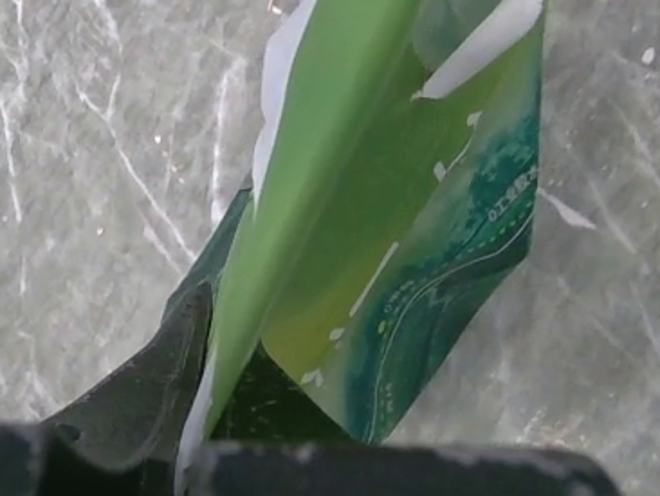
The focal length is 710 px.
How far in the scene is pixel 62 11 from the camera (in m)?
0.423

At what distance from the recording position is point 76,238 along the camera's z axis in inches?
16.22

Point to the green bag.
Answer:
(375, 199)

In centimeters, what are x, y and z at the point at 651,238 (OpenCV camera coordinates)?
(15.5, -0.5, 36.2)

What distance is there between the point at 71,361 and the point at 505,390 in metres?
0.244

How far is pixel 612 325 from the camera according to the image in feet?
1.190

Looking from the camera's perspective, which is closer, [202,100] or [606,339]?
[606,339]

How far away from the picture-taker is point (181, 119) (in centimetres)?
40.6

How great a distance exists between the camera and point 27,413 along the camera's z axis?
410 millimetres

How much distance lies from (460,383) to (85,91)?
0.275 meters

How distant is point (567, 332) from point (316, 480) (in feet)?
1.160

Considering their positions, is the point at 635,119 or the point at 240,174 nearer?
the point at 635,119

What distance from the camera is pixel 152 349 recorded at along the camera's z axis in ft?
0.349

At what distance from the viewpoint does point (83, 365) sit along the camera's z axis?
1.332 feet

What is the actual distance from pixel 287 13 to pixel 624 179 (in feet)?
0.653

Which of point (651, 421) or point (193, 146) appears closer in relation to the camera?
point (651, 421)

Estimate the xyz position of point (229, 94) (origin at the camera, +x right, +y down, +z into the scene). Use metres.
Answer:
(-0.058, -0.089, 0.401)

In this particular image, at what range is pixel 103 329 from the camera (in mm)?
406
